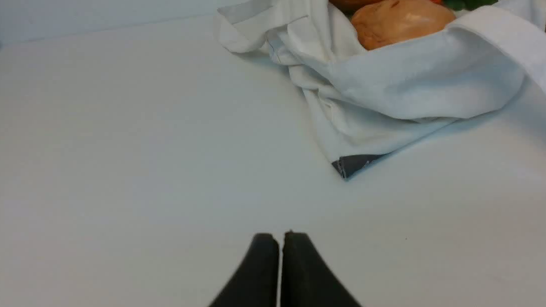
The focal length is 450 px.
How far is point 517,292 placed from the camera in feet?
0.796

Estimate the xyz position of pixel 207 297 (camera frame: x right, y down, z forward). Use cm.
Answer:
(-3.7, 8.3, 25.9)

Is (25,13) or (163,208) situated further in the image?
(25,13)

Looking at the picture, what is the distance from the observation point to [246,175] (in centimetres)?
33.3

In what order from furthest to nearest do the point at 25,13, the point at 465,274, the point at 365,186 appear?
1. the point at 25,13
2. the point at 365,186
3. the point at 465,274

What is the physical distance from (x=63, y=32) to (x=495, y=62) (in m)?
0.464

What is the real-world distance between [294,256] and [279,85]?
0.331m

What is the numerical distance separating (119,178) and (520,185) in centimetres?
28.2

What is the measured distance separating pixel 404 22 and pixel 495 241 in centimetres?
15.1

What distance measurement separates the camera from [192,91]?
0.427 meters

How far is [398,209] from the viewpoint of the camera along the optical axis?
0.963 ft

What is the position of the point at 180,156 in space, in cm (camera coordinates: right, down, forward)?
(-7.3, 0.2, 35.7)

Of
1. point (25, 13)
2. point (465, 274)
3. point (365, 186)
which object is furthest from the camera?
point (25, 13)

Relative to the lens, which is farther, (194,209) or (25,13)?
(25,13)

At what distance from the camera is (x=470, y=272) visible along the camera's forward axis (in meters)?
0.255

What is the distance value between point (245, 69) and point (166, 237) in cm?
21.0

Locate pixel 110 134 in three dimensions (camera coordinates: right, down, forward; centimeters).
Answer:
(-13.8, -1.6, 38.7)

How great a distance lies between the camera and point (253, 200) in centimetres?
31.3

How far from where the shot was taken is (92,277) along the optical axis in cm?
27.8

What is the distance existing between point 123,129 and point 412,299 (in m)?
0.270

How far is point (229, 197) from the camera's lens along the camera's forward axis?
317mm

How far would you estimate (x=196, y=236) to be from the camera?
0.294 meters

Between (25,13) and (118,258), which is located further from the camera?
(25,13)
